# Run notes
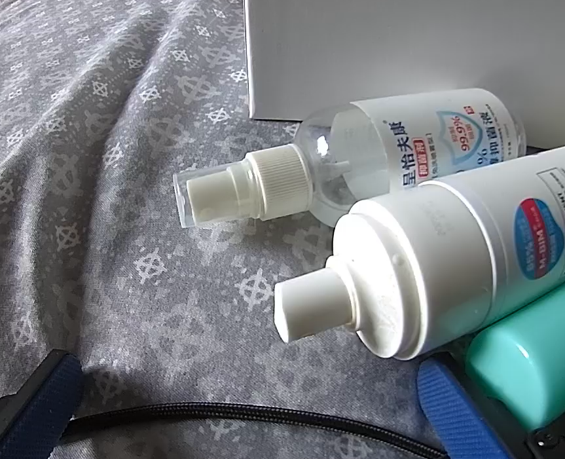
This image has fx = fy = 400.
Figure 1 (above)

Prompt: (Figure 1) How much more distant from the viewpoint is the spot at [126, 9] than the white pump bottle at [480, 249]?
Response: Looks like 26.1 cm.

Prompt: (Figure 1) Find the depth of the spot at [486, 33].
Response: Maybe 17.1 cm.

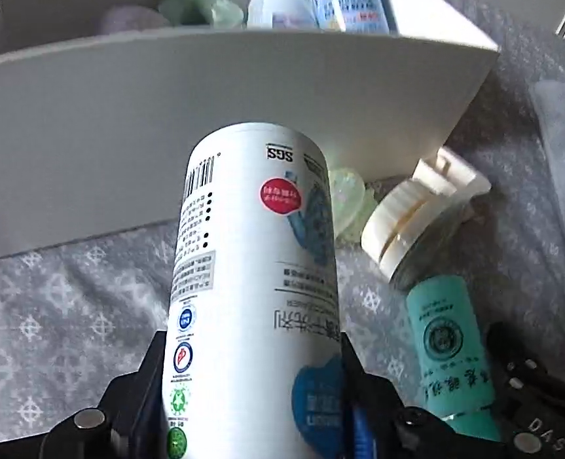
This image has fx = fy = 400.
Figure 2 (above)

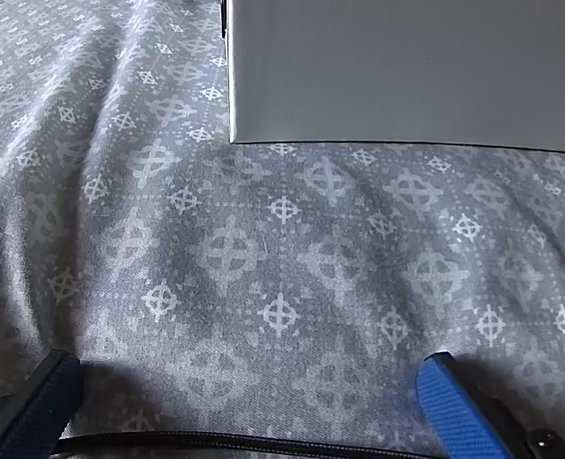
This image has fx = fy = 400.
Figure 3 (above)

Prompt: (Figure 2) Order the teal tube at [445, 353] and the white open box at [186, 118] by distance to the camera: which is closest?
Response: The white open box, by the look of it.

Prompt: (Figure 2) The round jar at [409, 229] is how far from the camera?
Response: 23.7 cm.

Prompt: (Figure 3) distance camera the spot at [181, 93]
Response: 25.5 cm, roughly.

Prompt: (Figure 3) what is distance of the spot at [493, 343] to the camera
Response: 15.3 cm, roughly.

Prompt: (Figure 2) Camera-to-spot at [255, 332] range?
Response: The camera is 8.8 cm from the spot at [255, 332].

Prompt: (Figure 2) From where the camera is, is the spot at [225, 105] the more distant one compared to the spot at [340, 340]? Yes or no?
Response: yes

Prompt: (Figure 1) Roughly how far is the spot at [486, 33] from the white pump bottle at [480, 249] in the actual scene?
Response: Estimated: 13.1 cm.

